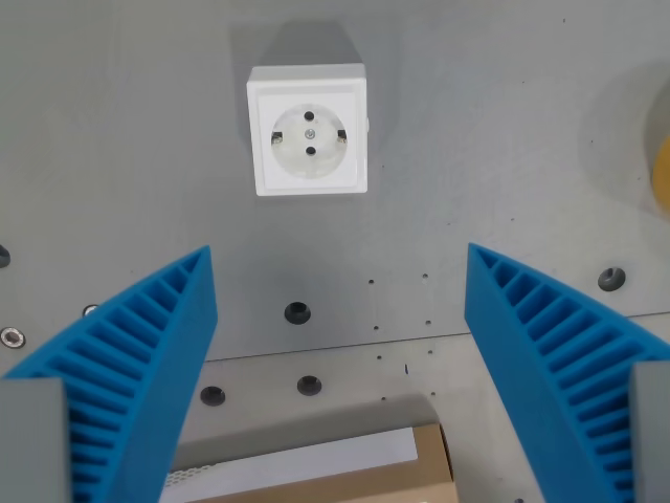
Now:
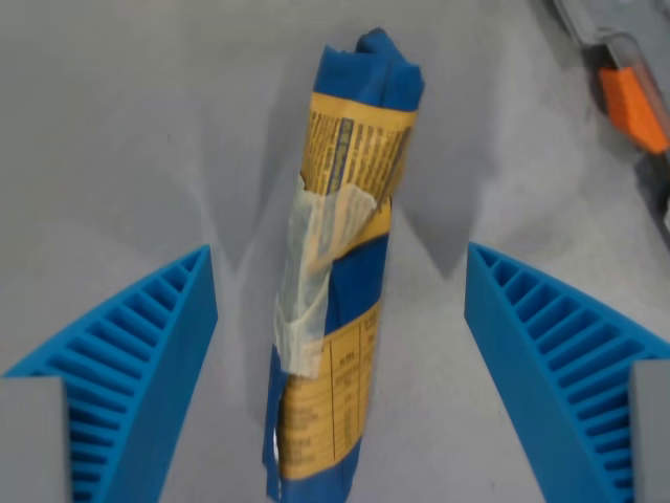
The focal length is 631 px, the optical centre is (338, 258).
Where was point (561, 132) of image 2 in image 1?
out of view
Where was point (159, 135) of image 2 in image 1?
out of view
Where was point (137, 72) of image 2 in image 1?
out of view
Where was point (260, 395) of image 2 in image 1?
out of view
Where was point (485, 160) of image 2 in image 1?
out of view
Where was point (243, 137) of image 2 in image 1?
out of view
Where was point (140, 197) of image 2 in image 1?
out of view
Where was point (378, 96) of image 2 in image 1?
out of view
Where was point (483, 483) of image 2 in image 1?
[558, 18]
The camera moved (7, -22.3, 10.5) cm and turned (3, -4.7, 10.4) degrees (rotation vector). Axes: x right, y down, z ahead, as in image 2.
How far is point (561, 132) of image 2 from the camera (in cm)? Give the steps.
Match in image 1: out of view, so can't triangulate
Depth: about 19.7 cm
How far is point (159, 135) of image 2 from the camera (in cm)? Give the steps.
Match in image 1: out of view, so can't triangulate
Depth: about 19.5 cm
